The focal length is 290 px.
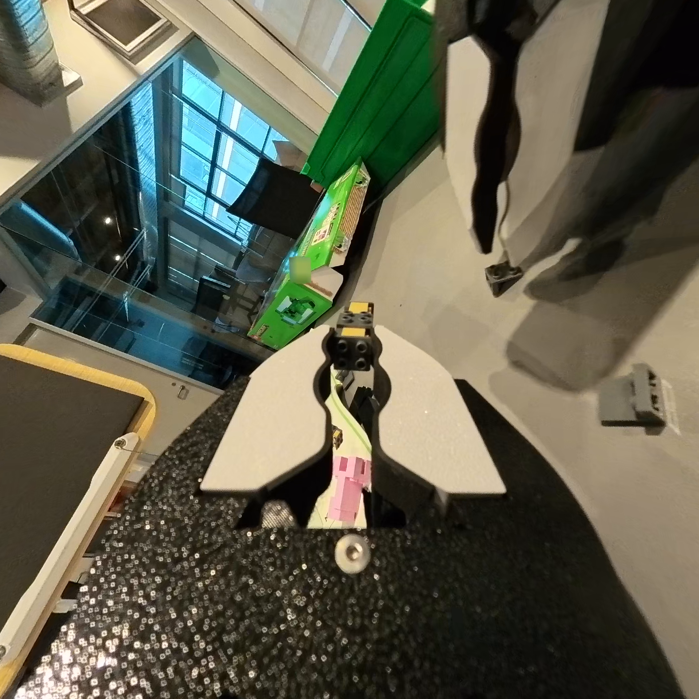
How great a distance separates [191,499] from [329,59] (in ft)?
15.571

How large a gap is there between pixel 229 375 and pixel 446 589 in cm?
431.1

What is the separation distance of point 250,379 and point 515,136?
0.559ft

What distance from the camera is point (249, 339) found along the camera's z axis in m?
4.058

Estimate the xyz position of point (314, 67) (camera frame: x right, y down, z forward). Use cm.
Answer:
(-42.4, -336.5, 350.0)

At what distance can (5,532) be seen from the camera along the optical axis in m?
0.304

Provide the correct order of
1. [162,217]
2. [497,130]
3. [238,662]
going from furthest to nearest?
[162,217] → [497,130] → [238,662]

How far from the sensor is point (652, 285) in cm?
10.9

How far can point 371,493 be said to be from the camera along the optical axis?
17.3 centimetres

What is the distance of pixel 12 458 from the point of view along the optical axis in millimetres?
328

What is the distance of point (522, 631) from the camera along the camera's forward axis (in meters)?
0.042

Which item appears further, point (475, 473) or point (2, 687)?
point (2, 687)

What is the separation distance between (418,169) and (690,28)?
0.346m

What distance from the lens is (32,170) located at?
84.60 inches

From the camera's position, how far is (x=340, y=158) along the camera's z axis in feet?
1.547

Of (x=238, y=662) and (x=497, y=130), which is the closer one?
(x=238, y=662)

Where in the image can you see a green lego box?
(314, 264)

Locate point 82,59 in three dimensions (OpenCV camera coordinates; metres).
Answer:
(-2.285, -2.488, 2.513)
